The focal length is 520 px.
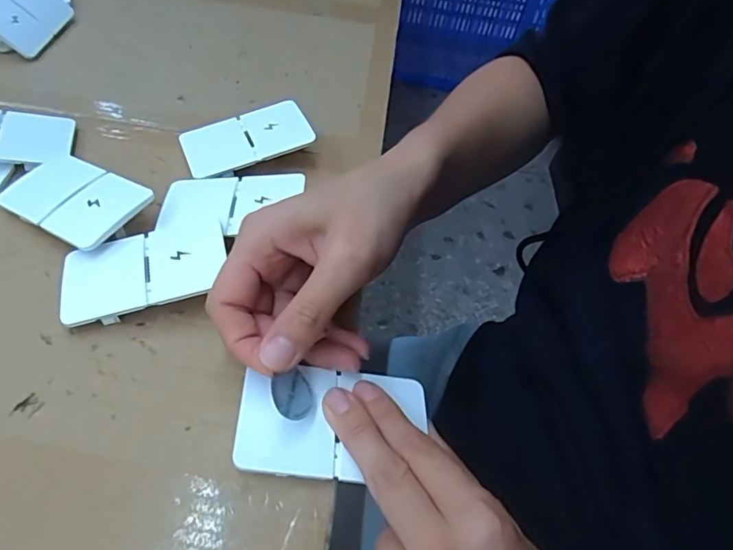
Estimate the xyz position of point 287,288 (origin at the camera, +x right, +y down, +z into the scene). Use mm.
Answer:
(-40, 7, 258)

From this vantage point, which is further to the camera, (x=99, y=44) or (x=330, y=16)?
(x=330, y=16)

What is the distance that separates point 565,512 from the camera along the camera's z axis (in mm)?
294

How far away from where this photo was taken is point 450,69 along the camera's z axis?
1.881 m

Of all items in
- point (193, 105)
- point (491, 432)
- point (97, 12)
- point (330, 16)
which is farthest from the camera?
point (330, 16)

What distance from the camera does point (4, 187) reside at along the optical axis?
30.4 centimetres

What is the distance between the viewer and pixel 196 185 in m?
0.320

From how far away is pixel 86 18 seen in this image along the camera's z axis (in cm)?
46.1

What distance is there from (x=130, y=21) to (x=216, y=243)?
0.320m

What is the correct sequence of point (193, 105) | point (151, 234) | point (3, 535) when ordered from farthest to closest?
point (193, 105), point (151, 234), point (3, 535)

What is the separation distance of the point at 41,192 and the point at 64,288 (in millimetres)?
74

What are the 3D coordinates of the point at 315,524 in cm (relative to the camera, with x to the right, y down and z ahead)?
(-2.2, 10.3, 21.1)

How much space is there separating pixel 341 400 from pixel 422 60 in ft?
6.039

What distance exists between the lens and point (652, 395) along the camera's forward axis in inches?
10.08

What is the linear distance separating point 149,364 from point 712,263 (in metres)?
0.267

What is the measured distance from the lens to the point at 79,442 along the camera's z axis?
0.218 meters

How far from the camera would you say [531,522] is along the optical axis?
296 millimetres

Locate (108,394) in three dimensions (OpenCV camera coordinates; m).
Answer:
(-0.122, 0.057, 0.234)

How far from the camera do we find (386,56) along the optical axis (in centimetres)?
48.0

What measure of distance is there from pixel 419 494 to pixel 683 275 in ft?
0.564

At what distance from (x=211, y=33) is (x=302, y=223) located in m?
0.333

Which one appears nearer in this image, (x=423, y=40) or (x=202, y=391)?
(x=202, y=391)

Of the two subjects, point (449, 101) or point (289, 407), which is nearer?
point (289, 407)
